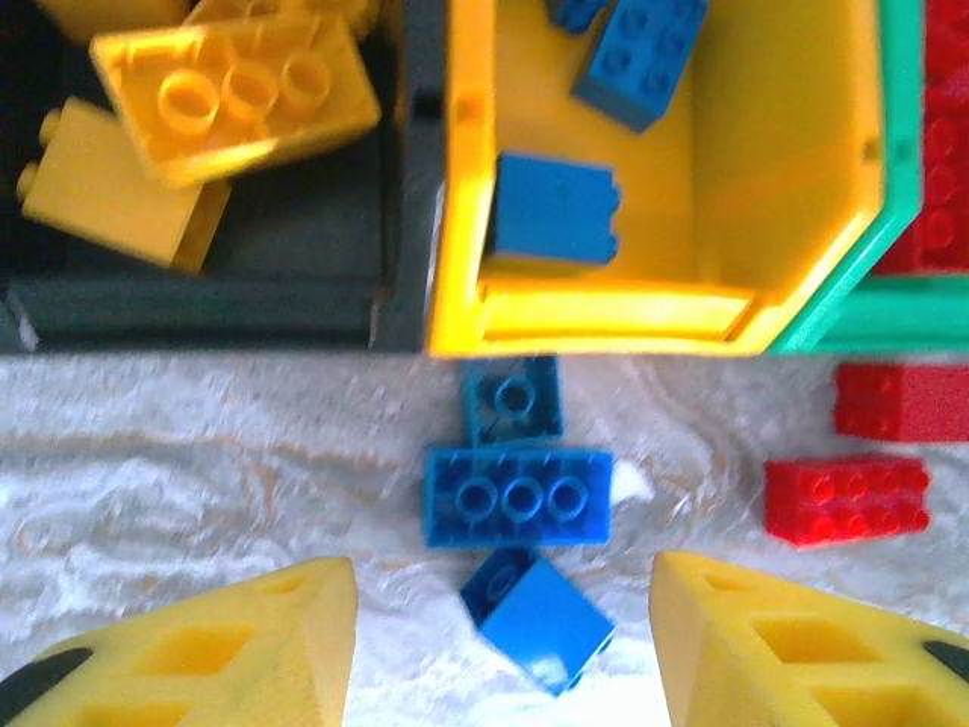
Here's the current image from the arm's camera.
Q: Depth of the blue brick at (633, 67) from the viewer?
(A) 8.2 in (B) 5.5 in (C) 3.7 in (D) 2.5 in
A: A
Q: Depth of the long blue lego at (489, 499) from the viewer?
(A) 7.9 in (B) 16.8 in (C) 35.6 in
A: A
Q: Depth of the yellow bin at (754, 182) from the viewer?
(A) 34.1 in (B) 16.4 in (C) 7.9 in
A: C
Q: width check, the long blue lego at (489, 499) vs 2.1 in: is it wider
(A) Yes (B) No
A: B
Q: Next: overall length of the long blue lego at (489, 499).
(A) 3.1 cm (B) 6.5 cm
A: B
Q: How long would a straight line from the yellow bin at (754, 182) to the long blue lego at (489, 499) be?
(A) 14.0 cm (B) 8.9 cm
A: A
